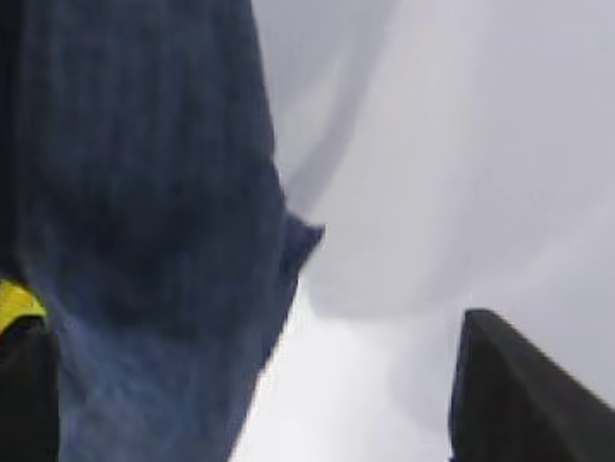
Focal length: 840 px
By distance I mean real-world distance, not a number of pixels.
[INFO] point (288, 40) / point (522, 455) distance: 10.1 inches
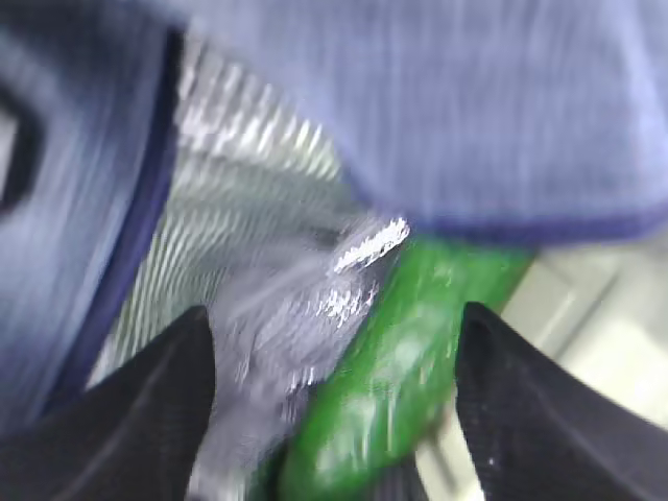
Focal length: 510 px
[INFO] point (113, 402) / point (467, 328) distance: 2.7 inches
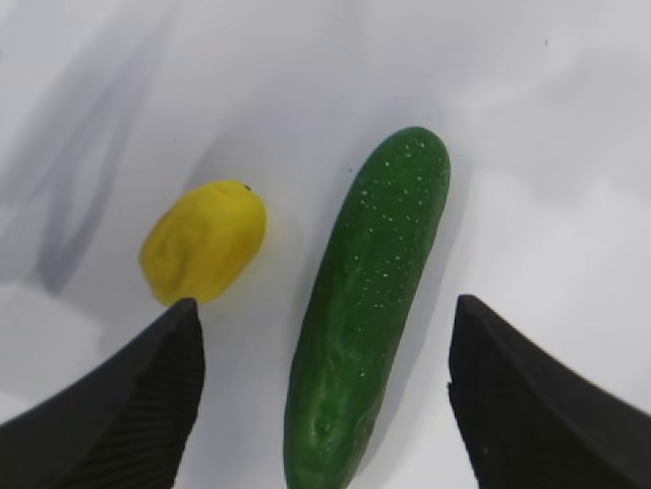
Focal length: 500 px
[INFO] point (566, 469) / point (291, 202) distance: 7.9 inches
